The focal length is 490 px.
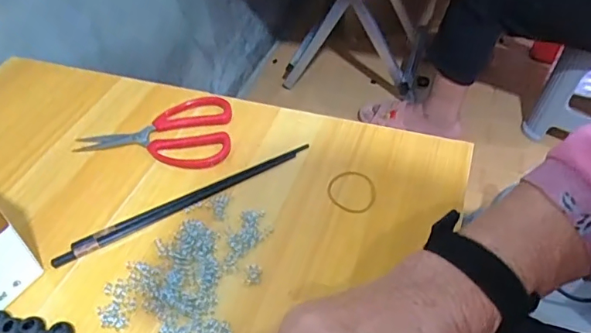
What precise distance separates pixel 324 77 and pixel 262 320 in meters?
1.230

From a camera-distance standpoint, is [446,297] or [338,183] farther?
[338,183]

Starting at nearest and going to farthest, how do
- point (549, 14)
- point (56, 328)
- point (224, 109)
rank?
point (56, 328), point (224, 109), point (549, 14)

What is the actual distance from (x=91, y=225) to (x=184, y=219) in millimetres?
85

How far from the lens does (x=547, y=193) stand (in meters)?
0.295

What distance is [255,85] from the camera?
143.6cm

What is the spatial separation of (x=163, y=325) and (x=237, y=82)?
107.1cm

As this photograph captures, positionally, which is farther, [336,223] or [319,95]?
[319,95]

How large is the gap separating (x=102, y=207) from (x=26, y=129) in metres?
0.179

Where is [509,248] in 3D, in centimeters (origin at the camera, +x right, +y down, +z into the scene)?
(12.0, 4.6, 27.5)

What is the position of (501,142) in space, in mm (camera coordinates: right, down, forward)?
(518, -61, 1231)

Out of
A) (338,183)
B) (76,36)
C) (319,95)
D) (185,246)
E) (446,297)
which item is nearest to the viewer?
(446,297)

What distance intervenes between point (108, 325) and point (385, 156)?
0.290 metres

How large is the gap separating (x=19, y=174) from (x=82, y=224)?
0.110 meters

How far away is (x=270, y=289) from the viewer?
1.275ft

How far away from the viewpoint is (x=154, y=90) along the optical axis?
59.3 centimetres

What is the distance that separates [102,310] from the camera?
38.1 cm

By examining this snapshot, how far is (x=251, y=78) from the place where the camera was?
4.715 ft

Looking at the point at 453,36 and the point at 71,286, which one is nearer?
the point at 71,286

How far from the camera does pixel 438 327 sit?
10.00 inches

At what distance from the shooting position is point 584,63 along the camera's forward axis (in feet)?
3.489

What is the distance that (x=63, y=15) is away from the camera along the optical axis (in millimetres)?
755

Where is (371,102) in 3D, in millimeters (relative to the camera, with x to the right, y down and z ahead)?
(219, -183, 1404)
